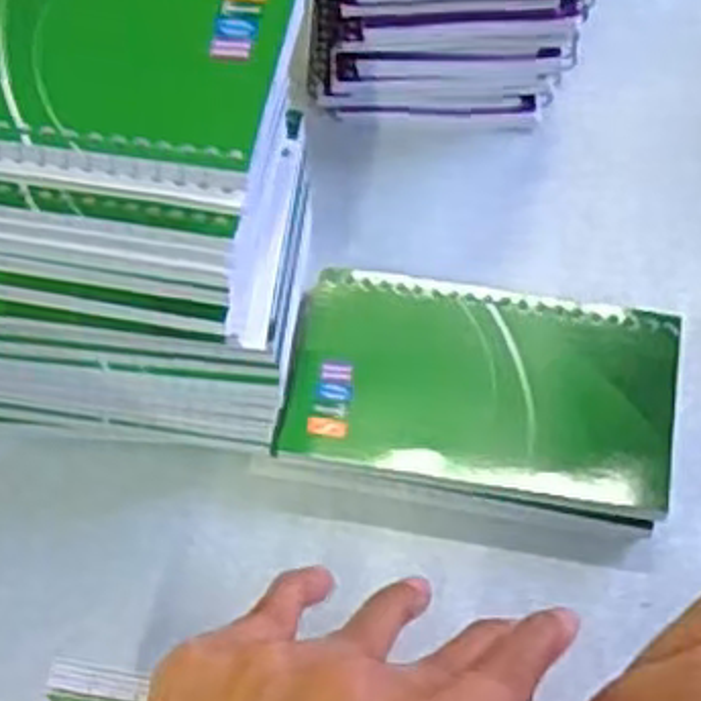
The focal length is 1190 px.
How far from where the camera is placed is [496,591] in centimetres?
39.9

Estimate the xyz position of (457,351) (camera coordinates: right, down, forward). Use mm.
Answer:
(37, 1, 430)

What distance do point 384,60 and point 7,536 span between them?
238mm

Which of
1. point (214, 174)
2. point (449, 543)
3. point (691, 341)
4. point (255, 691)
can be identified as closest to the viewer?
point (255, 691)

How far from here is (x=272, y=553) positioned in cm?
40.5

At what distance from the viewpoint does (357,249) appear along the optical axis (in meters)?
0.472

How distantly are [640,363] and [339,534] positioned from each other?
121 mm

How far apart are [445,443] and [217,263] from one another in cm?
11.8

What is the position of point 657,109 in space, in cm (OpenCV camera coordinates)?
(12.5, -9.8, 51.8)

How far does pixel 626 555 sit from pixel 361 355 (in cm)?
11.3

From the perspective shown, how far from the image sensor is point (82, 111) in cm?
32.0

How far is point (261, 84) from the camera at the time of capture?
0.328m

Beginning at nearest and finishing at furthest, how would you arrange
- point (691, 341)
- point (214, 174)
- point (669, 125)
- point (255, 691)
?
1. point (255, 691)
2. point (214, 174)
3. point (691, 341)
4. point (669, 125)

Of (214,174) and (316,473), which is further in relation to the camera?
(316,473)

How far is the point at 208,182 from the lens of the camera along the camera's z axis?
1.028 ft

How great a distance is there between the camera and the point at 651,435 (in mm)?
416

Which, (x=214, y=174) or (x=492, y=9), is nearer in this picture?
(x=214, y=174)

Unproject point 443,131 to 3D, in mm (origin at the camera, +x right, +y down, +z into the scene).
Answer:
(37, -90, 511)

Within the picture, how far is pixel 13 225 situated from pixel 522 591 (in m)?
0.202

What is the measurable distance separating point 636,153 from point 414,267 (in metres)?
0.108

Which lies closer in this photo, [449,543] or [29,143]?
[29,143]

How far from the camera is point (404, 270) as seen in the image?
0.469m

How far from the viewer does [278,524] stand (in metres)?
0.409
